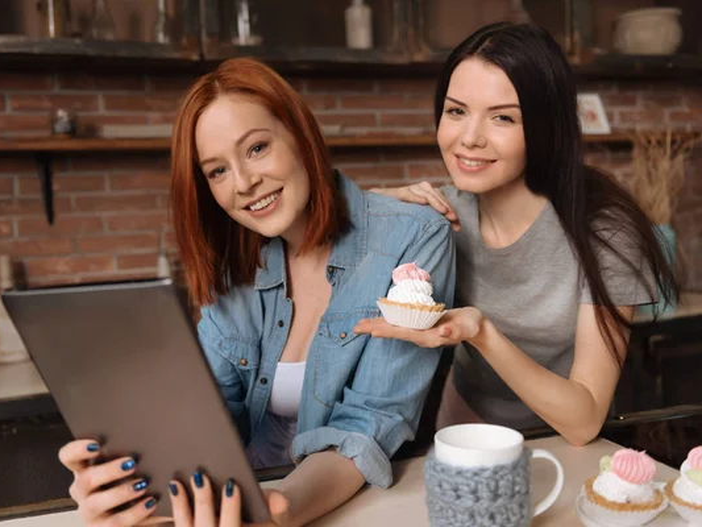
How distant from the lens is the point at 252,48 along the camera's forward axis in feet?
7.97

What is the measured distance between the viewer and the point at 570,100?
1414 millimetres

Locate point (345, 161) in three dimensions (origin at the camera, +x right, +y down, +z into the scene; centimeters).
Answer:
(-2, -39, 284)

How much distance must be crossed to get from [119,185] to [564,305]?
171 centimetres

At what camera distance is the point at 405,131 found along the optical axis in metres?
2.92

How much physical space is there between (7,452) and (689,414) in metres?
1.69

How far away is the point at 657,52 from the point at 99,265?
2342mm

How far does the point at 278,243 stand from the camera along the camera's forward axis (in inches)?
53.2

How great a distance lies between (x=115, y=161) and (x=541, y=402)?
6.16 ft

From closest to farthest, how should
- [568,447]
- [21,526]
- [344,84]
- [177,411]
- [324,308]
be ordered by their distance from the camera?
[177,411]
[21,526]
[568,447]
[324,308]
[344,84]

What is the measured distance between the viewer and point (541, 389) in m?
1.17

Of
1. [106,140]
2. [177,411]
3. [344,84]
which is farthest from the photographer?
[344,84]

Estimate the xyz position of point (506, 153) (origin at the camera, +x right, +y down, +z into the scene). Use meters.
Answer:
(0.29, -0.20, 1.38)

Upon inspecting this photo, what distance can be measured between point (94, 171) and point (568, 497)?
2.08 m

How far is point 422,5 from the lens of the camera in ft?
8.61

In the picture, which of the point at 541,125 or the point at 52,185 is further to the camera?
the point at 52,185

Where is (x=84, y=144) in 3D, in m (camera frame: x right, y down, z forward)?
(-0.85, -0.38, 2.33)

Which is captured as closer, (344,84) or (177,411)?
(177,411)

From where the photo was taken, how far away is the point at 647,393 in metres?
2.55

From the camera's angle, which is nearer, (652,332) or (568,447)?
(568,447)

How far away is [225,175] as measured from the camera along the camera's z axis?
1224 mm

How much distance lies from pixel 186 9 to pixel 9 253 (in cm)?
100

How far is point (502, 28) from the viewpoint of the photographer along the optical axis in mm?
1412
